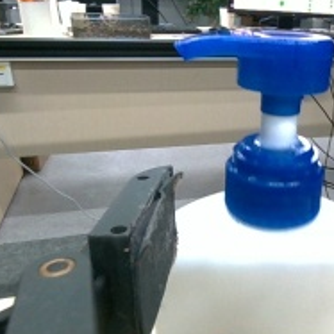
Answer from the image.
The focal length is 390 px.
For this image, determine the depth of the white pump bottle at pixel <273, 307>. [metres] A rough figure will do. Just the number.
0.14

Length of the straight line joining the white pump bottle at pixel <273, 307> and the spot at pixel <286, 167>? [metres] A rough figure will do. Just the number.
0.05

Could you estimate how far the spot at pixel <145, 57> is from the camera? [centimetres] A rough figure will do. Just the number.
94

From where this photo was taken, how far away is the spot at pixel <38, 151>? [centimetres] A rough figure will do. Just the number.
156

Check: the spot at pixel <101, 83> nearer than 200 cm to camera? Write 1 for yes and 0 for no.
1

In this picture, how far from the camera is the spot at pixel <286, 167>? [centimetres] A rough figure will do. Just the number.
13

